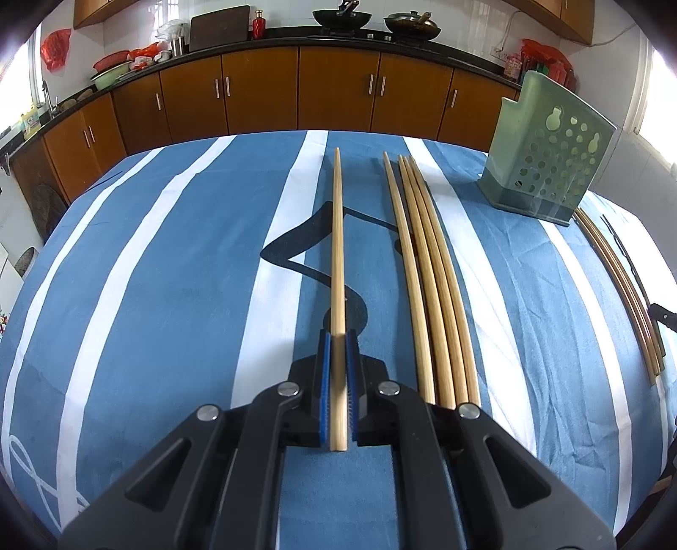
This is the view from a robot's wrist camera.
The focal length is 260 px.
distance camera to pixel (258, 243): 17 centimeters
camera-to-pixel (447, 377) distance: 11 centimeters
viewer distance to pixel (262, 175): 23 centimeters
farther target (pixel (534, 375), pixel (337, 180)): Pixel (337, 180)
